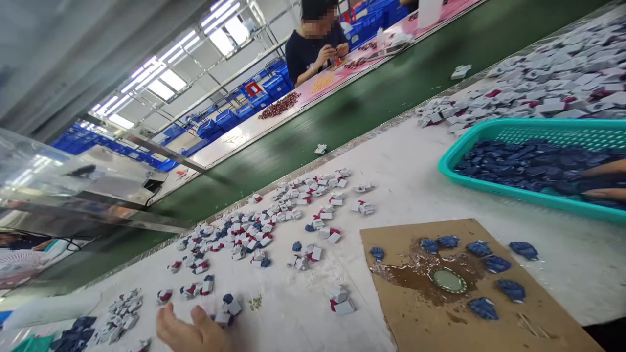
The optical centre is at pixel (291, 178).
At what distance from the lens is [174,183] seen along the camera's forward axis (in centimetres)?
99.2

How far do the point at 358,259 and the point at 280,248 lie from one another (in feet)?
0.506

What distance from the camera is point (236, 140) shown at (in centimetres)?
92.2

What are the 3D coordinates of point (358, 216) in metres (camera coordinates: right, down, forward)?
(0.130, 0.098, 0.300)

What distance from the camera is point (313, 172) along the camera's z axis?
41.7cm

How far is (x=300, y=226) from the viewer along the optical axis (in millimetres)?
346

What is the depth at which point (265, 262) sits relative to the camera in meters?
0.317

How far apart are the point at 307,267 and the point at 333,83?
944 millimetres

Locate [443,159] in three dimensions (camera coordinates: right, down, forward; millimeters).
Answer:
(238, -39, 242)

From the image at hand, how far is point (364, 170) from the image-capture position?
354 millimetres

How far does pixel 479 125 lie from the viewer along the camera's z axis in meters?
0.248

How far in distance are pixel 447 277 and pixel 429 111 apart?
0.414 m

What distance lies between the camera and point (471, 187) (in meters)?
0.244

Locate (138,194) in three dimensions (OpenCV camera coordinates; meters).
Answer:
(-0.964, 0.140, 0.972)

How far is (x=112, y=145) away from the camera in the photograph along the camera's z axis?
8.553ft

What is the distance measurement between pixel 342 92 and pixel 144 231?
1199mm

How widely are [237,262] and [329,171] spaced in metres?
0.359

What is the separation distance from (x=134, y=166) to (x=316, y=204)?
1.306 m
